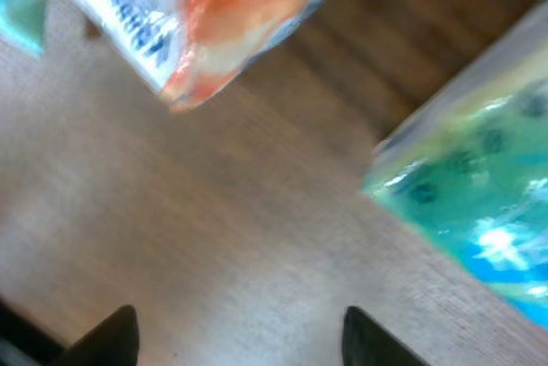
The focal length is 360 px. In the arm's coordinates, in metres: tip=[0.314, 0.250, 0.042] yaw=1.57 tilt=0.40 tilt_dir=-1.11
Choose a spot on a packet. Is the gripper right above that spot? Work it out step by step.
Packet: pixel (189, 42)
Going straight down, the gripper lands at: (284, 218)
Offset right in the picture ≈ -0.018 m
Offset up in the picture ≈ 0.066 m
Picture right, in the arm's axes = (cos(yaw), sin(yaw)) = (cos(1.57), sin(1.57)) = (0.001, 1.000)
Picture up, in the arm's axes = (-sin(yaw), cos(yaw)) = (-1.000, 0.001)
Move = offset right · picture right + offset up · picture up = -0.018 · (0.001, 1.000) + 0.066 · (-1.000, 0.001) = (-0.066, -0.018) m
New position = tip + move = (0.314, 0.250) + (-0.066, -0.018) = (0.248, 0.232) m
Distance to move = √((-0.066)² + (-0.018)²) = 0.068 m
Lined up (within 0.02 m)? 0.068 ≥ 0.02, so no
